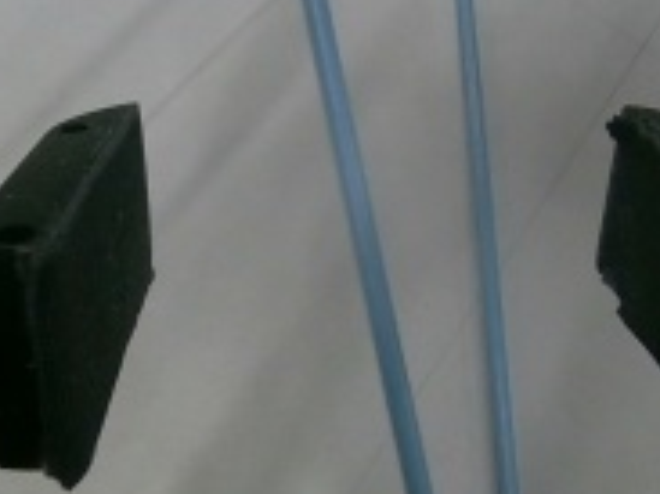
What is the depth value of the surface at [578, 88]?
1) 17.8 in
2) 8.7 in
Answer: 2
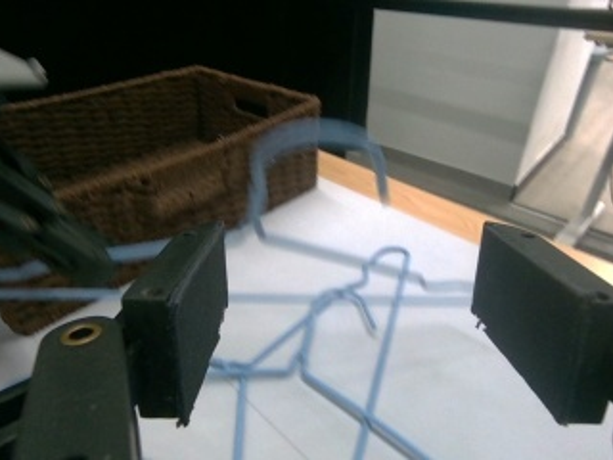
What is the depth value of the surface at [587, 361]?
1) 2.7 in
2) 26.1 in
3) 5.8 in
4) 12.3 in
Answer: 1
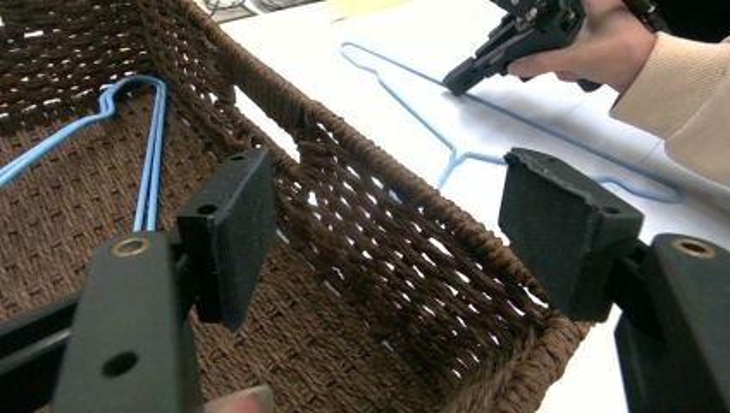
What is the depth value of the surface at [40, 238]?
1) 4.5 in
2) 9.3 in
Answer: 2
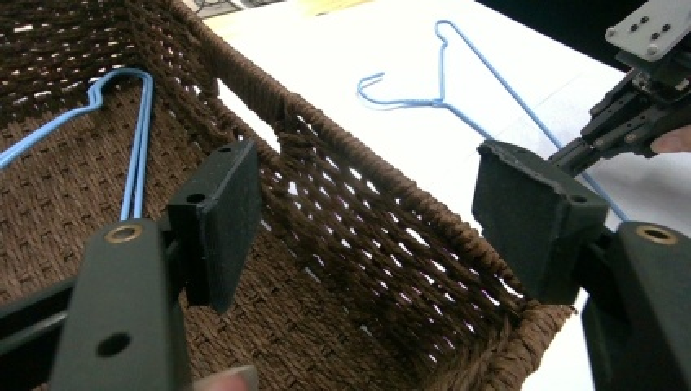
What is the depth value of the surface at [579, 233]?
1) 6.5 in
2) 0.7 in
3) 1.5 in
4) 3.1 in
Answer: 4
